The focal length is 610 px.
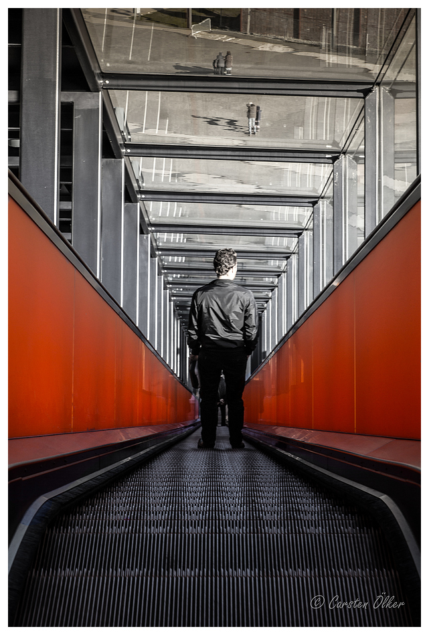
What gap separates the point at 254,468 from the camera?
436 centimetres

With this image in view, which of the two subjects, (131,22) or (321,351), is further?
(131,22)

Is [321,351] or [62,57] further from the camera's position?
[62,57]

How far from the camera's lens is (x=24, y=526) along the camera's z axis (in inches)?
80.2

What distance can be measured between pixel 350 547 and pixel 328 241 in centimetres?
1100

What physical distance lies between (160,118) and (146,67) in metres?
1.51

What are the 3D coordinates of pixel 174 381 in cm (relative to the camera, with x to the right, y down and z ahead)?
(-100, 159, 1512)

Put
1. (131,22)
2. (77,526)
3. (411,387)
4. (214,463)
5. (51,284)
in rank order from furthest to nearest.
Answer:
(131,22) > (214,463) > (51,284) > (411,387) > (77,526)

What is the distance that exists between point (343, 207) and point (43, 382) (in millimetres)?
8422

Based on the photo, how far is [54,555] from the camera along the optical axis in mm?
2154

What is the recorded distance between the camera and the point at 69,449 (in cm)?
308

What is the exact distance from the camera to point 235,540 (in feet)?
7.39

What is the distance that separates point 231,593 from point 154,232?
13.4 metres

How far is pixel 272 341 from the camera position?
931 inches

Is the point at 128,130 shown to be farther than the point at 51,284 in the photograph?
Yes

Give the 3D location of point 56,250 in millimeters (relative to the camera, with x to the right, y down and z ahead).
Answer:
(-940, -398, 3607)

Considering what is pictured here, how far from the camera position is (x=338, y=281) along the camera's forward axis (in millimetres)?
4727

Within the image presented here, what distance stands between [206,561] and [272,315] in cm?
2096

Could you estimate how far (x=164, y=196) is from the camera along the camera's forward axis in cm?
1255

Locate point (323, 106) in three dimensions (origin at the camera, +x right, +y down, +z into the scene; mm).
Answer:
(1716, -3326, 9531)

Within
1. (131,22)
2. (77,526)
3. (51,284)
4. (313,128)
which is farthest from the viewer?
(313,128)

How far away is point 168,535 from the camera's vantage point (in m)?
2.28

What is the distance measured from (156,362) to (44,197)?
15.8ft
